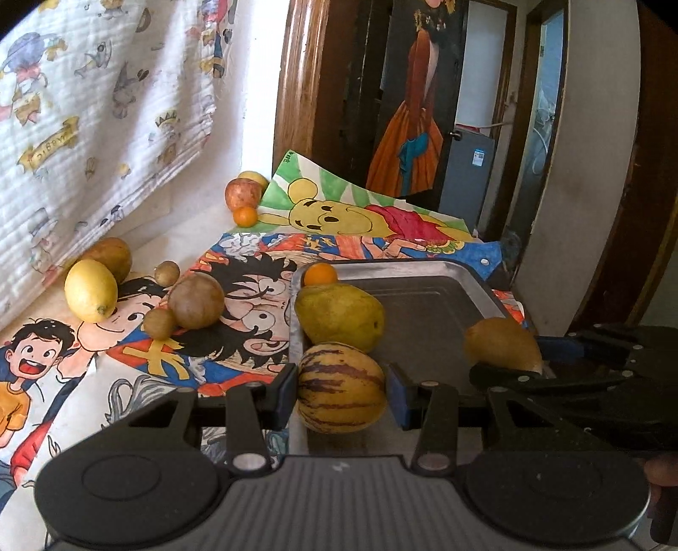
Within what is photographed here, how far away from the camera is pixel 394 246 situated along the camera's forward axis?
38.6 cm

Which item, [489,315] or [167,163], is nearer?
[489,315]

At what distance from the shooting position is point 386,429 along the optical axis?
7.33 inches

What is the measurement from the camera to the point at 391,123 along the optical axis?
33.31 inches

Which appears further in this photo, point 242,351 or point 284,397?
point 242,351

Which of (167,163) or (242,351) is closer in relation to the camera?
(242,351)

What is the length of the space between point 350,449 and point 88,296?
0.797 feet

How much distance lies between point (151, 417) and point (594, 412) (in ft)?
0.548

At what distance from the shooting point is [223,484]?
50 millimetres

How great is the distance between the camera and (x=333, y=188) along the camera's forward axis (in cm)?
57.4

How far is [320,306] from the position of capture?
22.3 cm

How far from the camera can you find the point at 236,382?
20.6 centimetres

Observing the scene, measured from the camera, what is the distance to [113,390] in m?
0.168

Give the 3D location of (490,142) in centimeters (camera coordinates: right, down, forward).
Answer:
(91.5, -93.9, 162.8)

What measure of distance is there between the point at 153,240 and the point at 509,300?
1.529 ft

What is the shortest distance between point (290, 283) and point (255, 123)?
1.289 ft

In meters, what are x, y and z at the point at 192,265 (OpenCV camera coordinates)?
(-0.172, -0.033, 0.333)
